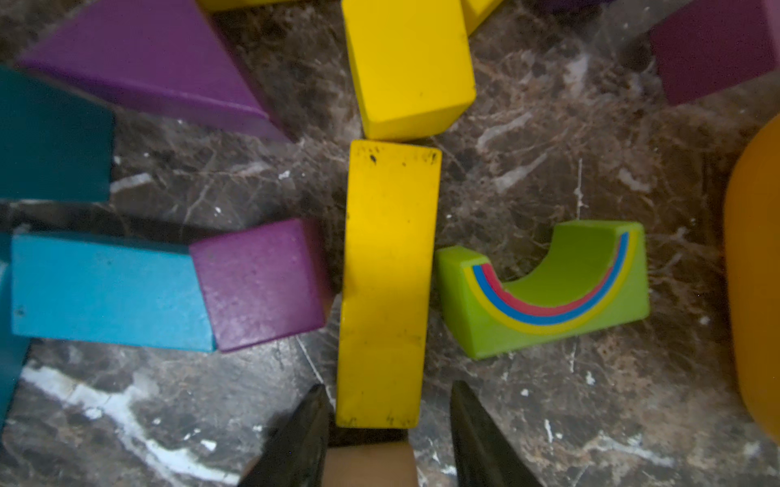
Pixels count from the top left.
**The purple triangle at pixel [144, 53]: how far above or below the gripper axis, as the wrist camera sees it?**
That's 9.6 centimeters up, gripper frame.

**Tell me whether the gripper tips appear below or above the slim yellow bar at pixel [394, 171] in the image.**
In the image, the gripper tips are below the slim yellow bar at pixel [394, 171].

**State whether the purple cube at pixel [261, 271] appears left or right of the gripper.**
For the purple cube at pixel [261, 271], it's left.

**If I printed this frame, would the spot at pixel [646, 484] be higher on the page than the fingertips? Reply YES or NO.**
NO.

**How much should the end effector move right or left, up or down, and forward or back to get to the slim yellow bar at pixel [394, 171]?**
0.1 centimeters to the right, 6.8 centimeters up and 2.4 centimeters forward in the hand's frame.

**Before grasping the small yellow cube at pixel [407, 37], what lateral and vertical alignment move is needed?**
That's 0.4 centimeters to the right and 10.0 centimeters up.

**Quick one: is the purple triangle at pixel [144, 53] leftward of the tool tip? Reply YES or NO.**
YES

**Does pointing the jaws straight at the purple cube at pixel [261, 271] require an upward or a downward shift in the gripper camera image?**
Move the hand up.

